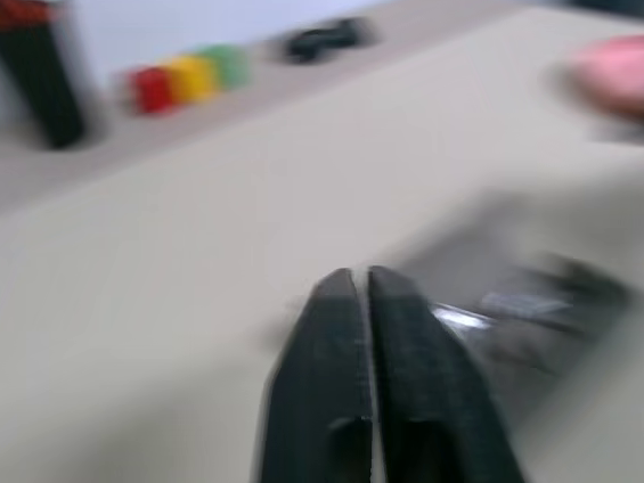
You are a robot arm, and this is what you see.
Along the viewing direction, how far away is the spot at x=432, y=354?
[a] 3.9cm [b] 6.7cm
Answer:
b
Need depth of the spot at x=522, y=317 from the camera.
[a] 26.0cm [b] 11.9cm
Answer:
a
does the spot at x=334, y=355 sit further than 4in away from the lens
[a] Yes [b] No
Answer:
b
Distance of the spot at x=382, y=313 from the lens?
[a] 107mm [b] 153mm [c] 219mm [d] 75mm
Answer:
d
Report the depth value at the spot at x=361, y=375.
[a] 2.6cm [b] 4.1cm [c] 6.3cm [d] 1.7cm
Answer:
c
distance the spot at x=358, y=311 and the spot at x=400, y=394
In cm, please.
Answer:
1.8cm
